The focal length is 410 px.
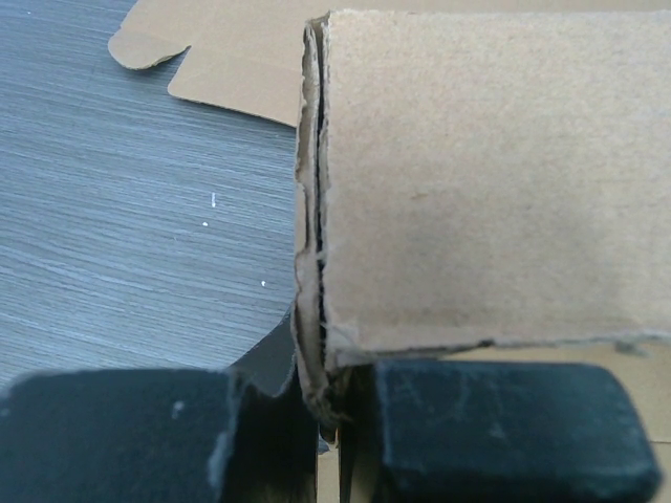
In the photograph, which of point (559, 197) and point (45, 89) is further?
point (45, 89)

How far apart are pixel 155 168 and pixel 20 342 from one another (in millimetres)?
130

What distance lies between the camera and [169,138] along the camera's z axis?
283 mm

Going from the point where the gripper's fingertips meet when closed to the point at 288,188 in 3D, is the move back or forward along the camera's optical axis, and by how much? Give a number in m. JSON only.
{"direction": "forward", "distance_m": 0.118}

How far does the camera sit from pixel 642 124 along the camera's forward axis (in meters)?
0.070

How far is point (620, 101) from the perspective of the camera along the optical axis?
0.071 meters

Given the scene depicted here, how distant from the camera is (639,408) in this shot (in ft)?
0.683

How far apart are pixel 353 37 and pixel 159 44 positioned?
11.91 inches

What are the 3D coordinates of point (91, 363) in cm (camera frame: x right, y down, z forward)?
(-13.6, 6.1, 22.7)

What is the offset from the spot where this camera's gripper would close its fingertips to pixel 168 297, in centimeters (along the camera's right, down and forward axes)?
(-9.5, 0.7, 9.1)

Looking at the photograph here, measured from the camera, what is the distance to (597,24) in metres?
0.076

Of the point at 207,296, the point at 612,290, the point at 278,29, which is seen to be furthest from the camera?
the point at 278,29

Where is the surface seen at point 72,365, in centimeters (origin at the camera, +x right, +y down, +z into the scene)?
(-14.7, 6.2, 22.6)

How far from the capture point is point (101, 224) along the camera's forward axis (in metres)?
0.259

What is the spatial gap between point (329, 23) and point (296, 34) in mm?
278

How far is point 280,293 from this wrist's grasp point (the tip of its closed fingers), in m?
0.096

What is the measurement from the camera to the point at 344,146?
0.068 m

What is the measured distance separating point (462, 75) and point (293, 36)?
0.287 meters

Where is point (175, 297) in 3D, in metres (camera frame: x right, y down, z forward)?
(-0.094, 0.025, 0.241)

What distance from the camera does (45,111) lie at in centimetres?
29.4

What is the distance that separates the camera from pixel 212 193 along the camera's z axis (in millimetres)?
266

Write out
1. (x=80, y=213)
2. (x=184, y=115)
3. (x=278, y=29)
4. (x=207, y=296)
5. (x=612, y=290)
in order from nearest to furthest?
1. (x=612, y=290)
2. (x=207, y=296)
3. (x=80, y=213)
4. (x=184, y=115)
5. (x=278, y=29)

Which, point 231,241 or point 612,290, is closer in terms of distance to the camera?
point 612,290

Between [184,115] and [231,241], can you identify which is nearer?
[231,241]

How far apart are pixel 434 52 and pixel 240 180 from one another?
0.212 meters

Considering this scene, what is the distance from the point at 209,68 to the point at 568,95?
0.291 metres

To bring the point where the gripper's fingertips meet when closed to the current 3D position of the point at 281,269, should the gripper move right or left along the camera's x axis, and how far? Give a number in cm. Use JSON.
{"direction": "left", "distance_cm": 2.9}
